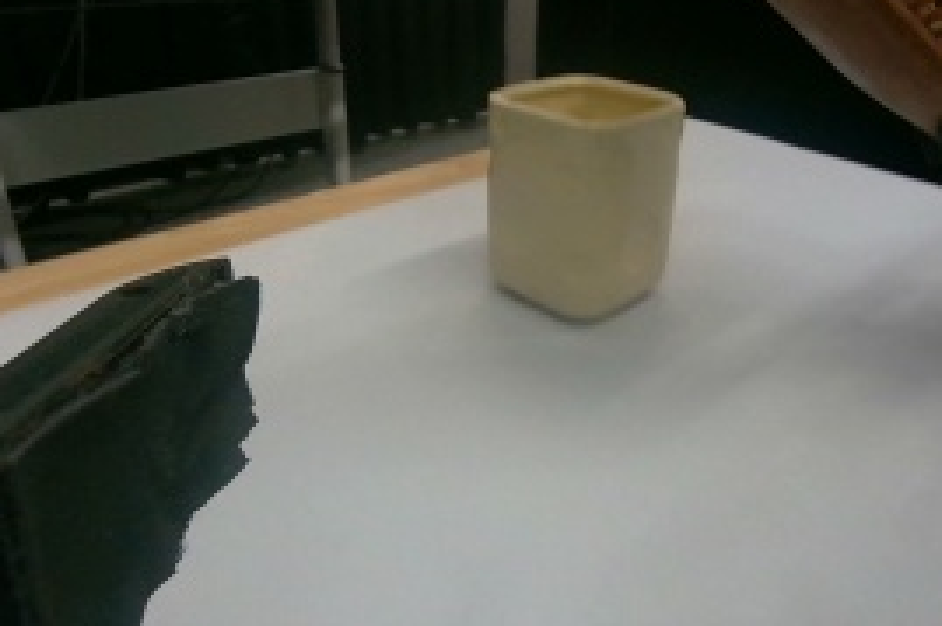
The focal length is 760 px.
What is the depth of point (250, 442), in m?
0.309
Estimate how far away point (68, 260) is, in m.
0.489
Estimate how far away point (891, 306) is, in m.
0.435
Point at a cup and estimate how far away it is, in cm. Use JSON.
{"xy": [586, 131], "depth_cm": 35.1}
